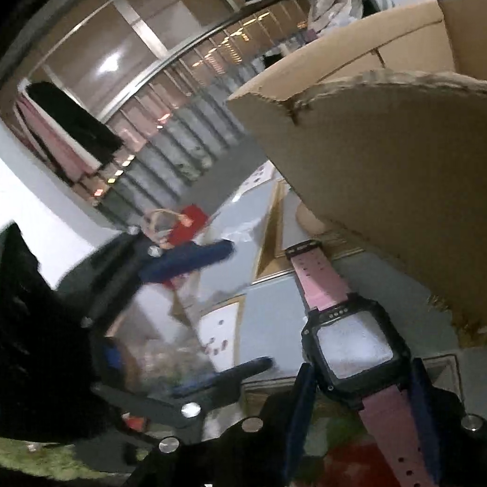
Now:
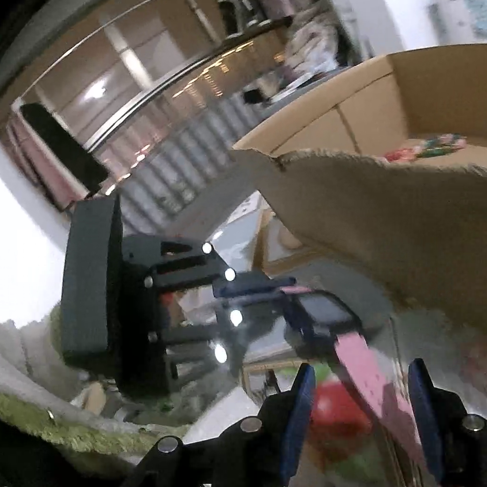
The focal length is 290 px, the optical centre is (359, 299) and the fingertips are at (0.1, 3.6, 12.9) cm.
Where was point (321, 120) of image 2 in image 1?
[355, 66]
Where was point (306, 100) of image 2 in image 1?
[333, 41]
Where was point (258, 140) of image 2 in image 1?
[265, 85]
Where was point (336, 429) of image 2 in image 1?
out of view
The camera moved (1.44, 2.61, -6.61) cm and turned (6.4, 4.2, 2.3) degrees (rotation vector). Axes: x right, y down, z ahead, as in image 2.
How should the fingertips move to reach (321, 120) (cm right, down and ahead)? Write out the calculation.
Same point in image 1: (355, 66)
Lens distortion: too large to triangulate
Depth by eye ≈ 24.0 cm
Right of the camera ≈ -3.7 cm
Down from the camera ≈ -17.3 cm
Offset = (right, down, depth) - fingertips = (-3.7, -17.3, 24.0) - (0.1, 3.6, 12.9) = (-3.8, -20.9, 11.1) cm
Between the fingers? no
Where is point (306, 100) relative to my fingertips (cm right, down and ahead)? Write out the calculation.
Same point in image 1: (333, 41)
Lens distortion: too large to triangulate
Depth by eye ≈ 22.0 cm
Right of the camera ≈ -4.9 cm
Down from the camera ≈ -18.6 cm
Offset = (right, down, depth) - fingertips = (-4.9, -18.6, 22.0) - (0.1, 3.6, 12.9) = (-5.0, -22.2, 9.1) cm
Between the fingers? no
